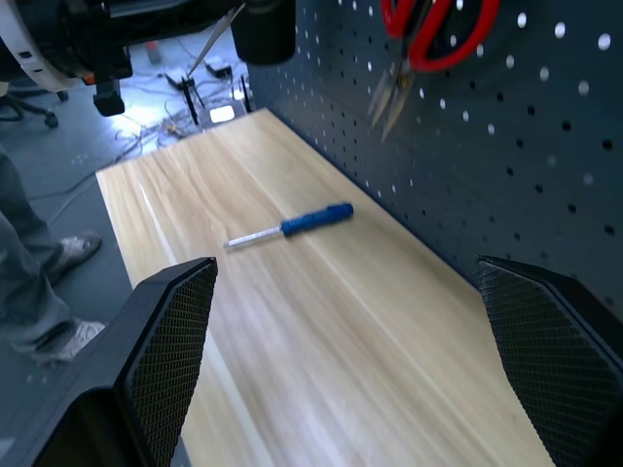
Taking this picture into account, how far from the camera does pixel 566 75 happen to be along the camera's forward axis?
8.39 inches

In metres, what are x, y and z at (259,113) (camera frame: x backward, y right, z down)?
(-0.657, -0.082, -0.204)

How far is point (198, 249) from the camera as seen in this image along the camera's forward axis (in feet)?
1.46

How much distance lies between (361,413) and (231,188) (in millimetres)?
329

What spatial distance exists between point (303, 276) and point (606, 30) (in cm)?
30.2

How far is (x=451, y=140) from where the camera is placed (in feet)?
1.03

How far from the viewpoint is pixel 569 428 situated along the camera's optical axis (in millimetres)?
68

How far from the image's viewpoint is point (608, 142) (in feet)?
0.70

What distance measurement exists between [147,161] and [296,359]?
1.315 ft

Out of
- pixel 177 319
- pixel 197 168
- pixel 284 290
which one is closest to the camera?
pixel 177 319

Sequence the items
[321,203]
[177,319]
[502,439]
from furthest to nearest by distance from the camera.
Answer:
[321,203]
[502,439]
[177,319]

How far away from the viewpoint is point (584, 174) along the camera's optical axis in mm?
231

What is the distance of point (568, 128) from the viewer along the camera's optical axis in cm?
22.9

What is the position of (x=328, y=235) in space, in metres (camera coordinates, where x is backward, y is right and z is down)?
(-0.442, 0.024, 0.004)

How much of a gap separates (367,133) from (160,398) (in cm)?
39.5

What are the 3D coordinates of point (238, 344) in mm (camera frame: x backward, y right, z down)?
(-358, -65, 105)

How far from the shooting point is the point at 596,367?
62 millimetres

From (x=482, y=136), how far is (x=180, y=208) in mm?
366

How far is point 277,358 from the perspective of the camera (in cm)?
34.5

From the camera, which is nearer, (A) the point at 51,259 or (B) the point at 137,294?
(B) the point at 137,294

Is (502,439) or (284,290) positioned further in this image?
(284,290)

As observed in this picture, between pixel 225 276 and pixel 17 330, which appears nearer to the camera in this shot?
pixel 225 276

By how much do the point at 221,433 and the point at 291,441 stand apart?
57 millimetres
